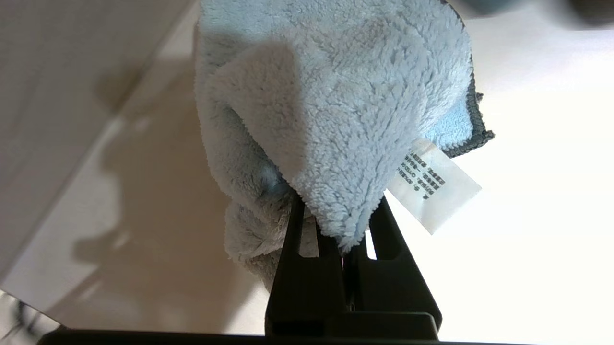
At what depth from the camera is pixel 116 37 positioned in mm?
154

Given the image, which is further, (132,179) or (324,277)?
(132,179)

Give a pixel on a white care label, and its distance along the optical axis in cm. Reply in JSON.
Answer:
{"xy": [434, 184], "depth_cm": 10.8}

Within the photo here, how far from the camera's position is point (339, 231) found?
0.088 metres

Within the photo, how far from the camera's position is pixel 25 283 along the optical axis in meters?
0.189

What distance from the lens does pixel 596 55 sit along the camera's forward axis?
0.207m

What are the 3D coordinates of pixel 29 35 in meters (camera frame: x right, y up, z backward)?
(-0.103, 0.053, -0.114)

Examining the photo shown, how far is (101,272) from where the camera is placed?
192 mm

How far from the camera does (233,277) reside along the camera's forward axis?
0.656ft

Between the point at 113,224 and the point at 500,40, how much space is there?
0.272 meters

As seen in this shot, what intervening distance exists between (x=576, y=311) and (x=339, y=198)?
24.2 cm

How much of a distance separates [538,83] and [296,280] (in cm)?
22.0

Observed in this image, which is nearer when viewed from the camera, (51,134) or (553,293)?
(51,134)

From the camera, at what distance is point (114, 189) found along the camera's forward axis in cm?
18.9

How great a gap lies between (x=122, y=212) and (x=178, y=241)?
3.8 cm

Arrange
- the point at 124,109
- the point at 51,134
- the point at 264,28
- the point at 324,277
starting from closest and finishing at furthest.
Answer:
the point at 324,277 < the point at 264,28 < the point at 51,134 < the point at 124,109

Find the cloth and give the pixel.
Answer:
[331, 105]

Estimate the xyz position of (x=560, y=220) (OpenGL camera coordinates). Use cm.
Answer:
(17.4, -3.0, -21.3)

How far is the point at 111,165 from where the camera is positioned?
0.618ft
